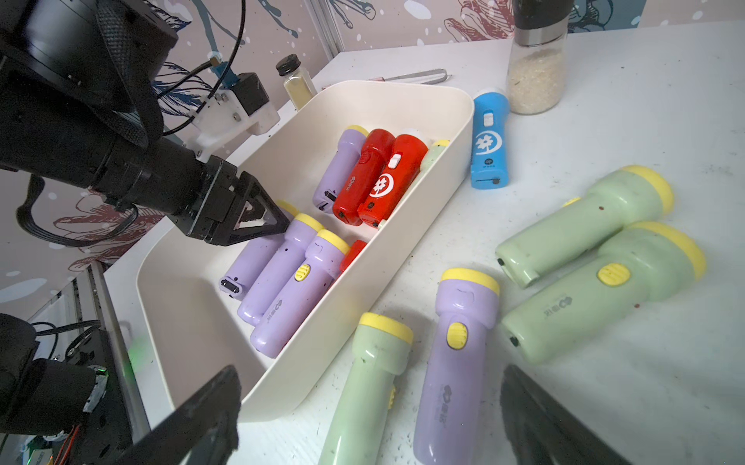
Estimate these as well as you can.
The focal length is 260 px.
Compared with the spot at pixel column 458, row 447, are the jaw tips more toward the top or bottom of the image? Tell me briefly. The jaw tips are nearer the top of the image than the spot at pixel column 458, row 447.
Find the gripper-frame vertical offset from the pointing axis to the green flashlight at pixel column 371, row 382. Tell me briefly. Move the gripper 0.087 meters down.
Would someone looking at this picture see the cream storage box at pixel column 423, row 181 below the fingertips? No.
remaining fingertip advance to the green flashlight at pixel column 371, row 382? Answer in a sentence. The axial distance from the jaws to the green flashlight at pixel column 371, row 382 is 0.059 meters.
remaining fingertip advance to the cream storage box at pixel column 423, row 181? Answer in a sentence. The axial distance from the jaws to the cream storage box at pixel column 423, row 181 is 0.154 meters.
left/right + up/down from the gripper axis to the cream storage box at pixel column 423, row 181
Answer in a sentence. The gripper should go 0.043 meters to the right and 0.023 meters up.
